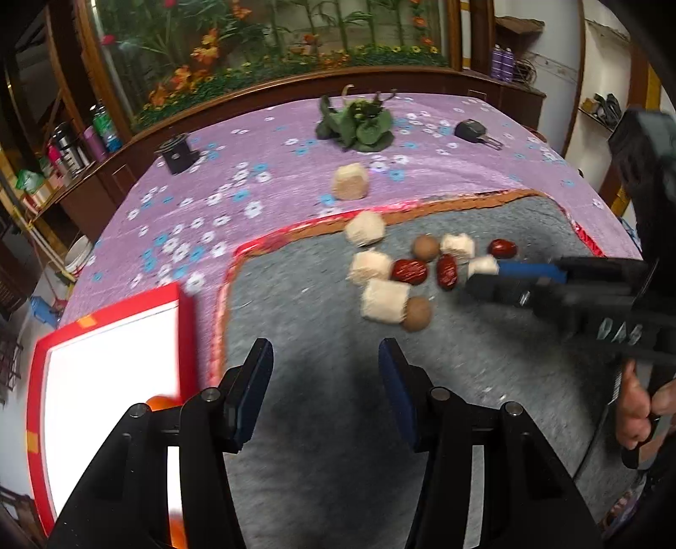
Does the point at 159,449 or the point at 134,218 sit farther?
the point at 134,218

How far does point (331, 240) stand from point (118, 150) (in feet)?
4.82

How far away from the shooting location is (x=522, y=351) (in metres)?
0.14

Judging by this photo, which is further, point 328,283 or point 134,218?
point 134,218

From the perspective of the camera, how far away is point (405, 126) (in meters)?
0.39

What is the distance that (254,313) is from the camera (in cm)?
19.4

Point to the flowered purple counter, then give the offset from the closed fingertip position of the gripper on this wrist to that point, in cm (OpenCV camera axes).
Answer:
[270, 181], offset (-7.1, -16.0, 19.2)

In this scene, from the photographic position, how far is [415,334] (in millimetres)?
170

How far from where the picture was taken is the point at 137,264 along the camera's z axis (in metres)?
0.27

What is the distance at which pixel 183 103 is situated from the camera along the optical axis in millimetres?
942

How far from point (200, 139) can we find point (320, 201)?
444 millimetres

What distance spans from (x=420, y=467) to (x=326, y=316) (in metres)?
0.12

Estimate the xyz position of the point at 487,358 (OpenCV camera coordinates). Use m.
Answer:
(0.113, 0.057, 0.149)

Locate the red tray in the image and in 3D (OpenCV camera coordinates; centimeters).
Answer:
[185,321], at (-11.1, 3.6, 18.6)

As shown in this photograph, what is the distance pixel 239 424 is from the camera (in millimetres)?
67

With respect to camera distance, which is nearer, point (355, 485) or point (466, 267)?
point (355, 485)

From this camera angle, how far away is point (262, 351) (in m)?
0.11

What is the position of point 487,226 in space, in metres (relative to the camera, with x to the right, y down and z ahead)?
(0.161, -0.049, 0.218)

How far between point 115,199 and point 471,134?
1.60 meters
